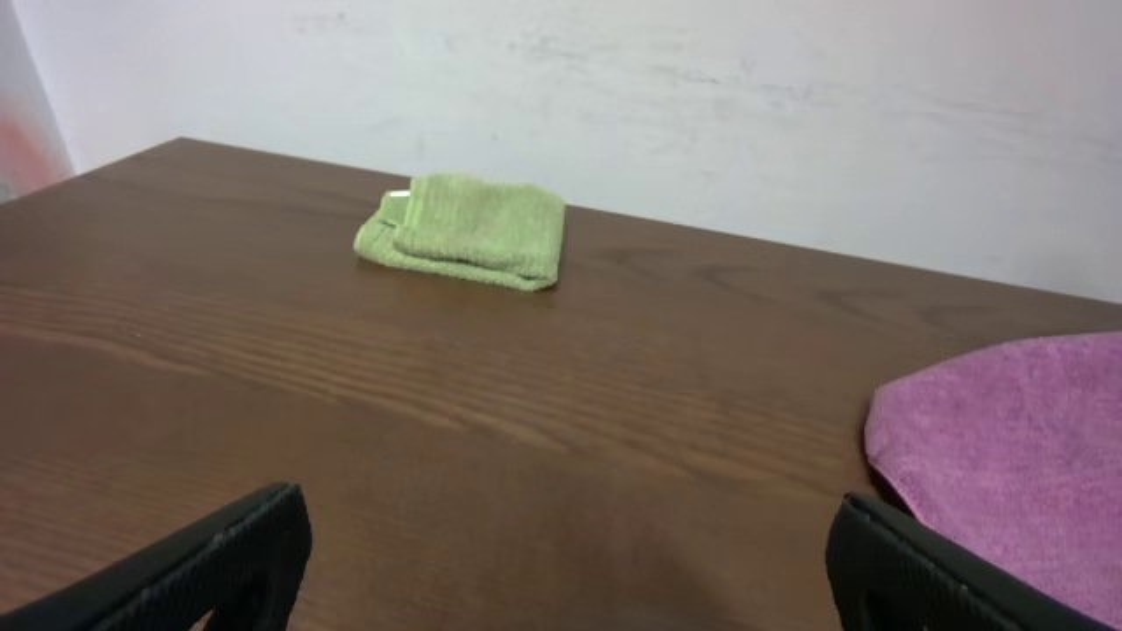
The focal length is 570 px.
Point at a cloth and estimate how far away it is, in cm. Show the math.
Position in the image: (474, 228)
Edge pixels: (378, 210), (559, 243)
Size in the image = √((559 - 378)² + (243 - 210)²) = 184 px
Real size ≈ 15.9 cm
Distance from the camera = focal length · real size / size in the image = 570 · 15.9 / 184 = 49.3 cm
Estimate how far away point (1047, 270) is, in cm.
59.6
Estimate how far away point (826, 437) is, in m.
0.362
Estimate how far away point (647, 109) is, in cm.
57.6
